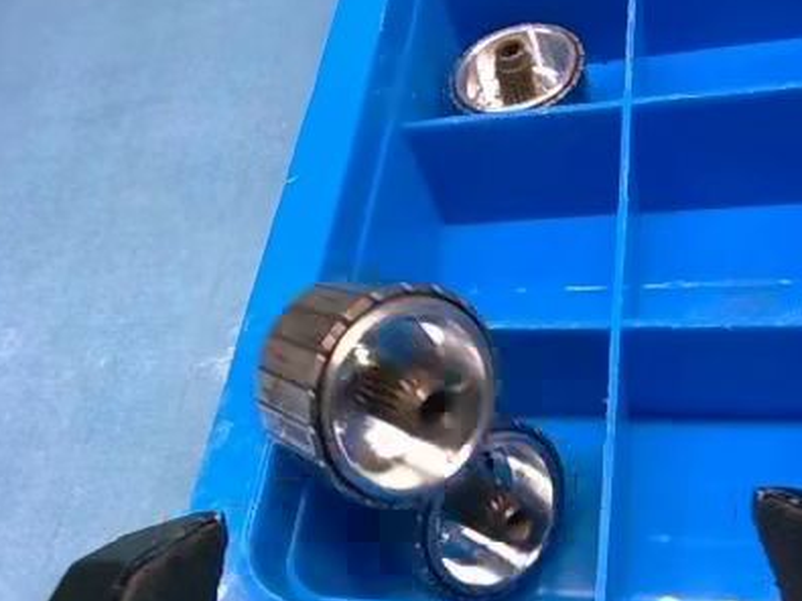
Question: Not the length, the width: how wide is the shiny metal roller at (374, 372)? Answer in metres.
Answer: around 0.035 metres

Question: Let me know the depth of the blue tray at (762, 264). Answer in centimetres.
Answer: around 17.5 centimetres

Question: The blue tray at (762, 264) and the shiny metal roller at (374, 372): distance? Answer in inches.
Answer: around 4.2 inches

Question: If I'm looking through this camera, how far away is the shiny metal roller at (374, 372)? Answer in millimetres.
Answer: around 114 millimetres

